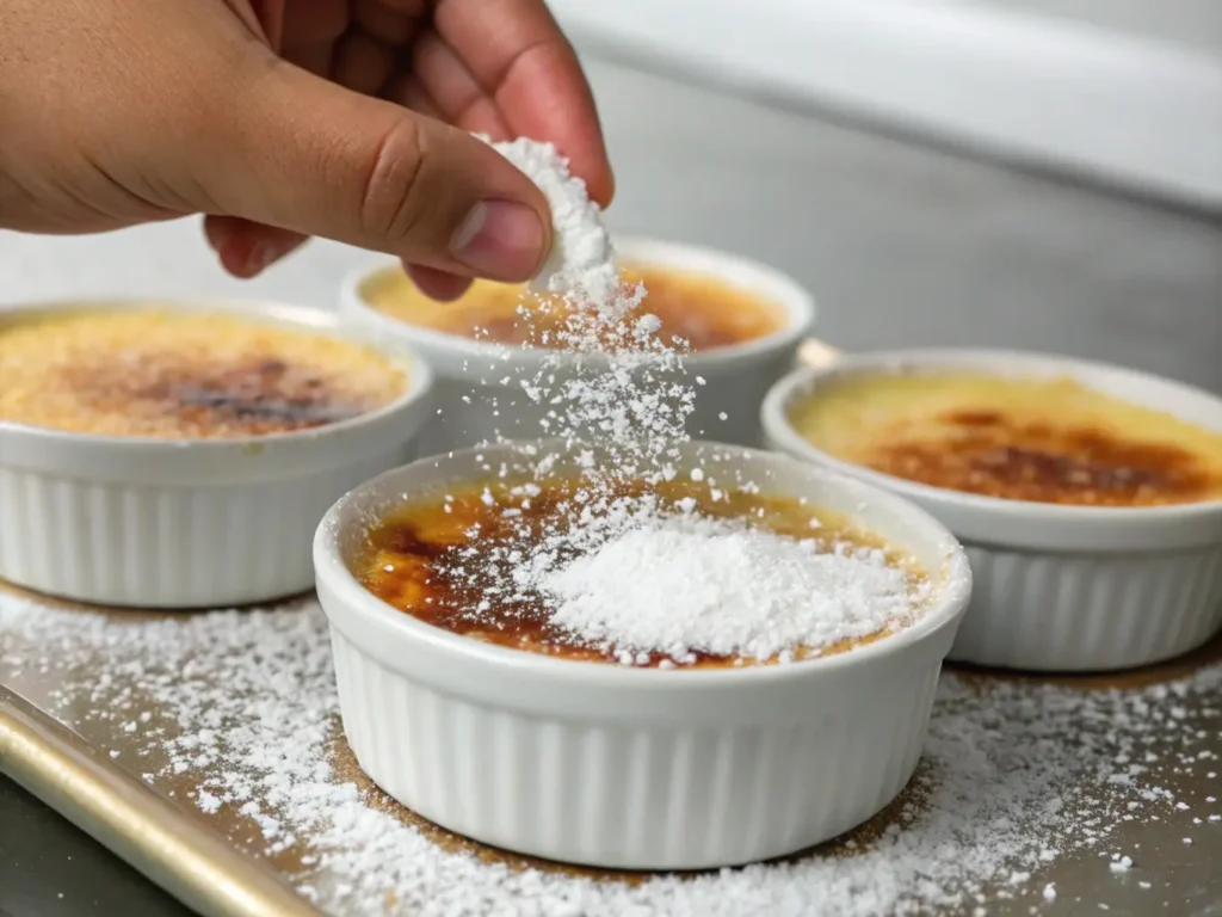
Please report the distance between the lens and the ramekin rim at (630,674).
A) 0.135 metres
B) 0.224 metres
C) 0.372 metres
C)
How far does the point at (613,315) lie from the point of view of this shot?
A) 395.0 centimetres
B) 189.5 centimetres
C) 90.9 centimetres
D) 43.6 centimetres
D)
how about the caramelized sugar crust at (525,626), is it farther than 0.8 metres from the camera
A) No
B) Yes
A)
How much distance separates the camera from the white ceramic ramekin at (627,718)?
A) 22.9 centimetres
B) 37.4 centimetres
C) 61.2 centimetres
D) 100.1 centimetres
B)
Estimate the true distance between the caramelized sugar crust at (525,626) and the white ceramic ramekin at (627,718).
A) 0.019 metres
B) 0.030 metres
B)
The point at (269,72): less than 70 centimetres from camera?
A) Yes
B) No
A)
